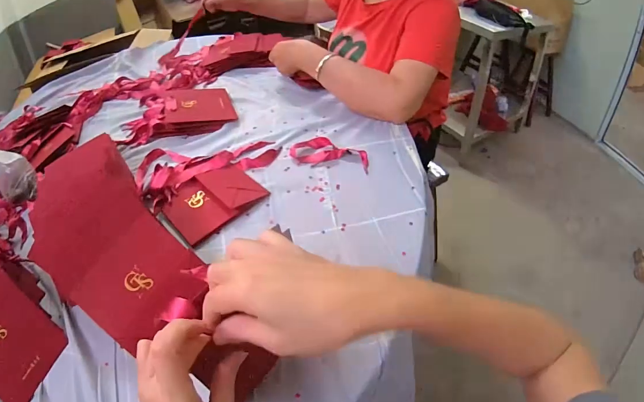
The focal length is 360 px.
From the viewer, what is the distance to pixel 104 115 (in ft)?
2.48

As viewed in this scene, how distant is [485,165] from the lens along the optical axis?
1794 millimetres

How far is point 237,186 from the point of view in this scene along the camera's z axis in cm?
52.5

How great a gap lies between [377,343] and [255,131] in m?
0.44

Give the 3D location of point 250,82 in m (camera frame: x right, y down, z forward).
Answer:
(-0.166, -0.280, 0.796)

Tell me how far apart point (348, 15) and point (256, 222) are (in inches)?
24.43

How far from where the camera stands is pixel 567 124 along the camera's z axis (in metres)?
2.40

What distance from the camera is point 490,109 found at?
6.858 feet

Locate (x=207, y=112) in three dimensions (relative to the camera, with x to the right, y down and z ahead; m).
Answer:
(-0.223, -0.176, 0.662)

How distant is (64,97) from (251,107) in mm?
701

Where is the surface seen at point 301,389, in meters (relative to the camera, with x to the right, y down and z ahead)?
(-0.020, 0.189, 0.323)

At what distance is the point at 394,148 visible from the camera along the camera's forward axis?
0.60 meters

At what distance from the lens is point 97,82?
0.92 meters

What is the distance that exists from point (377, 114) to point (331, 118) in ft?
0.30

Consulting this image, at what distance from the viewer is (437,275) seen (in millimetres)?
1220

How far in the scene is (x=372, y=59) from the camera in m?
0.77
